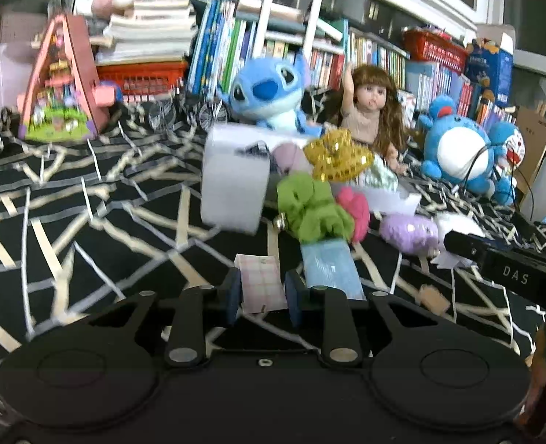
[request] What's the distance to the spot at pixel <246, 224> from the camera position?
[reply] 24.9 cm
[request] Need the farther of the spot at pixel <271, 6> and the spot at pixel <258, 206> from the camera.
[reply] the spot at pixel <271, 6>
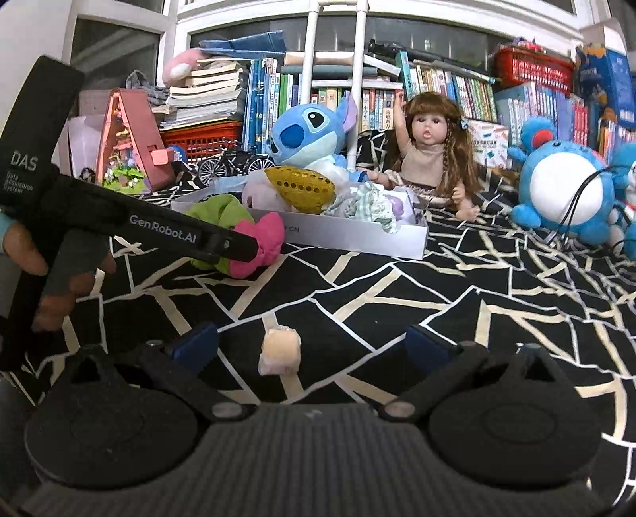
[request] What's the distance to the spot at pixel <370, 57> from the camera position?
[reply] 53.3 cm
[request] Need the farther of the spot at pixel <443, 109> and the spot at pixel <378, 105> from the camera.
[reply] the spot at pixel <378, 105>
